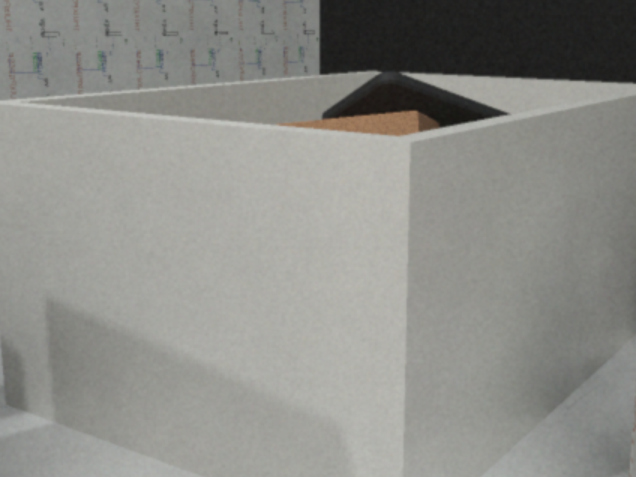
If I drew a straight line from the spot at pixel (590, 300) to the spot at pixel (435, 335), how long would it be (cm)? No need to be exact. Answer in a sentence. Answer: In the real scene, the spot at pixel (590, 300) and the spot at pixel (435, 335) are separated by 20 centimeters, point to point.
Please estimate how far the spot at pixel (20, 356) lies from the spot at pixel (192, 182). (Unit: cm) No need to be exact. Answer in a sentence. Answer: Measured in 3D, the distance from the spot at pixel (20, 356) to the spot at pixel (192, 182) is 17 centimeters.
distance from the spot at pixel (116, 317) to the spot at pixel (312, 110) (cm)? No need to be exact. Answer in a sentence. Answer: The spot at pixel (116, 317) and the spot at pixel (312, 110) are 30 centimeters apart.
I'd like the distance from the camera to the spot at pixel (435, 335). (Unit: cm) No need to be exact. Answer in a sentence. Answer: The spot at pixel (435, 335) has a depth from the camera of 38 centimeters.
Is the spot at pixel (116, 317) in front of the spot at pixel (590, 300), as seen from the camera? Answer: yes
What distance is the spot at pixel (192, 182) from the camera at (cm)? No need to be exact. Answer in a sentence. Answer: The estimated depth of the spot at pixel (192, 182) from the camera is 41 centimeters.
Check: the spot at pixel (312, 110) nearer than 160 centimeters to camera? Answer: yes
